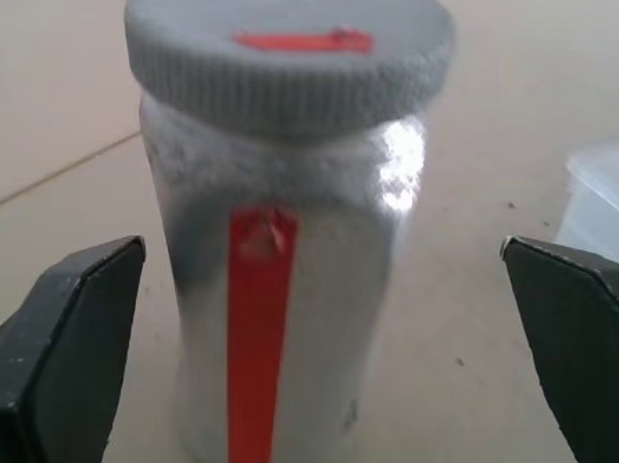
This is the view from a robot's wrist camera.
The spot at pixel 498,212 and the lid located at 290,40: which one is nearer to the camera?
the lid located at 290,40
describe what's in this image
A silvery-grey jar with a ridged screw lid and red strips stands on a pale surface between two dark gripper fingers, with part of a translucent object at the right edge.
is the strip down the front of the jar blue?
No, the strip on the front is red.
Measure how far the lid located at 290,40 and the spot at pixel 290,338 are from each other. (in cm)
4.7 centimeters
